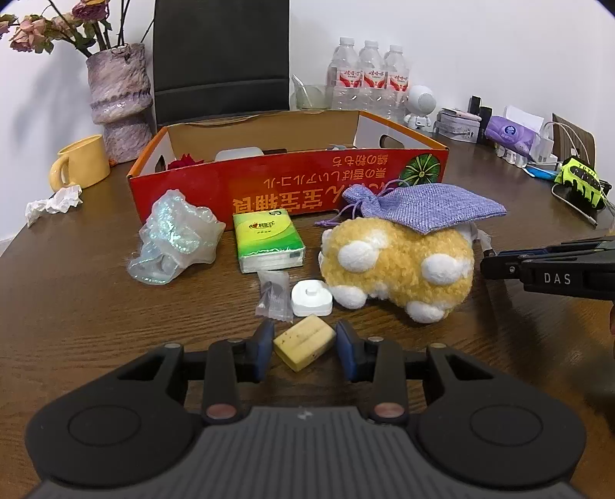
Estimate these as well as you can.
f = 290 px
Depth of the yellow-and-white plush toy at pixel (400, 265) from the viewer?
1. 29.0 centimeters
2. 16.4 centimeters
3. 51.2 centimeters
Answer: 2.
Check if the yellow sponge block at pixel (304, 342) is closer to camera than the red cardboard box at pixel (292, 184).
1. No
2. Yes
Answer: 2.
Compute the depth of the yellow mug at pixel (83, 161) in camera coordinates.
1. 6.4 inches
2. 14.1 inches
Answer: 2.
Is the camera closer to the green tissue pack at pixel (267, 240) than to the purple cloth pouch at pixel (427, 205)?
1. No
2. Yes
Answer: 1.
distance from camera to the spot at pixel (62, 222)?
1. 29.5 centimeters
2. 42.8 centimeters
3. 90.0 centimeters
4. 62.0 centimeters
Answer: 1.
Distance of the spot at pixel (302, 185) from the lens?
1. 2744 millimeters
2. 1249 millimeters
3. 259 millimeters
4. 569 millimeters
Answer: 3.
